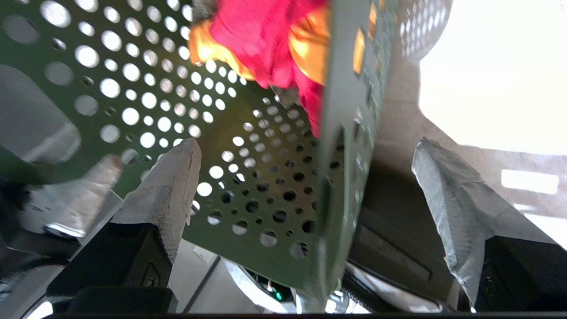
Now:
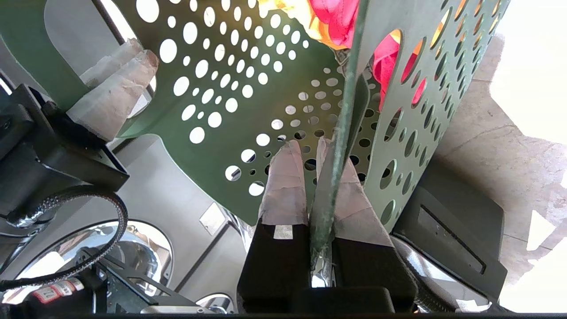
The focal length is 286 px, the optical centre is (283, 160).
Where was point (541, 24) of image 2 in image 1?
[441, 53]
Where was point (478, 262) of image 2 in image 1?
[424, 269]
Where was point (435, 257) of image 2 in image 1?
[378, 272]
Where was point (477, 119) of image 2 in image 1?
[416, 134]
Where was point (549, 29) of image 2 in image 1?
[448, 57]
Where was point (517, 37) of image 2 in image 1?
[427, 65]
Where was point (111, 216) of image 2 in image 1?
hidden
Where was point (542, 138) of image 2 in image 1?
[473, 146]
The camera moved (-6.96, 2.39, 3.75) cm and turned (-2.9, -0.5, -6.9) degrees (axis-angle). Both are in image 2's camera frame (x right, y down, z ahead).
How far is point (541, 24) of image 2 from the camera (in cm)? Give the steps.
Same point in image 1: (441, 53)
Lens distortion: small
With the camera's turn undone = (441, 53) rotated by (2.9, 0.5, 6.9) degrees = (460, 56)
Disparity in x = 460 - 541 = -81 px
Pixels from centre = 460 - 283 = 177 px
Depth = (focal length × move right - pixels from centre × move ahead) / disparity = (286 × (-6.96) - 177 × 3.75) / (-81) = (-1990.56 - 663.75) / (-81) = -2654.31 / (-81) = 32.8 cm
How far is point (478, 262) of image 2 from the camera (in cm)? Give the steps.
Same point in image 1: (424, 269)
Lens distortion: small
With the camera's turn undone = (424, 269) rotated by (2.9, 0.5, 6.9) degrees = (411, 269)
Disparity in x = 411 - 478 = -67 px
Pixels from centre = 411 - 283 = 128 px
Depth = (focal length × move right - pixels from centre × move ahead) / disparity = (286 × (-6.96) - 128 × 3.75) / (-67) = (-1990.56 - 480) / (-67) = -2470.56 / (-67) = 36.9 cm
